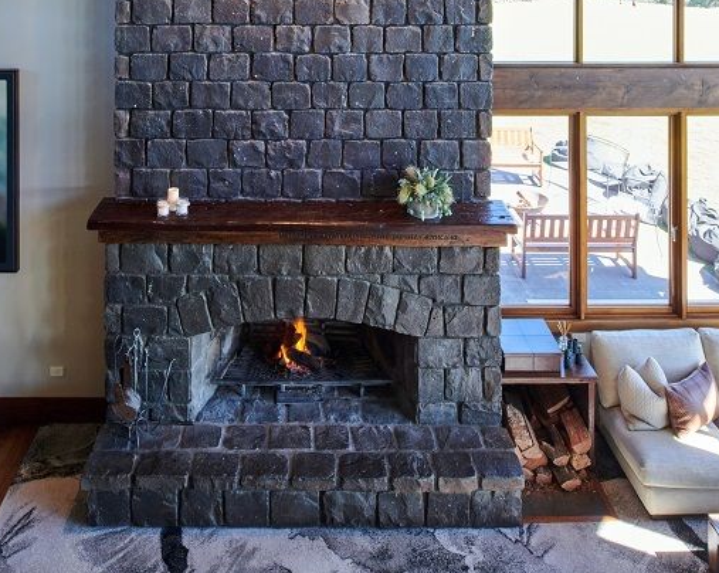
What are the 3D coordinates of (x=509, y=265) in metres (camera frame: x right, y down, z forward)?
(1.11, -0.16, 7.11)

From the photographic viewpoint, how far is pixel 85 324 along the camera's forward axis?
262 inches

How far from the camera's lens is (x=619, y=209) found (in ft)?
23.2

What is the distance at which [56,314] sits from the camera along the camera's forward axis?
261 inches

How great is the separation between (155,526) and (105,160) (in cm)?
247

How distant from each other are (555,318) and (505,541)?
2023 millimetres

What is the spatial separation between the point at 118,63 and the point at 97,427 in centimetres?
260

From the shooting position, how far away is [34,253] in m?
6.53

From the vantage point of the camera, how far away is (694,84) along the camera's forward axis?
6779mm

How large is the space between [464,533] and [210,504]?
149 cm

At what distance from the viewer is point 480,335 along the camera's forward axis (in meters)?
6.03

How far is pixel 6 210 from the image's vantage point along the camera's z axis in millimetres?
6421

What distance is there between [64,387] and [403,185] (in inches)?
115

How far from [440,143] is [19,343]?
3.30 meters

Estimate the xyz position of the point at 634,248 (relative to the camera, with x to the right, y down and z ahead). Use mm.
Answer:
(2042, -290, 7155)

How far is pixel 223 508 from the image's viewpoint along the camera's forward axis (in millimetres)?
5618

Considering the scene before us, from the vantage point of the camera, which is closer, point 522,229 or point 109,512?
point 109,512

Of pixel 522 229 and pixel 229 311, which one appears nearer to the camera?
pixel 229 311

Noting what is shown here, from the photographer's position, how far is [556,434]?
258 inches

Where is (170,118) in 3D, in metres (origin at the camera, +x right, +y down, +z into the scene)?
(-1.22, -1.09, 5.98)

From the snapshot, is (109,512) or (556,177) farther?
(556,177)
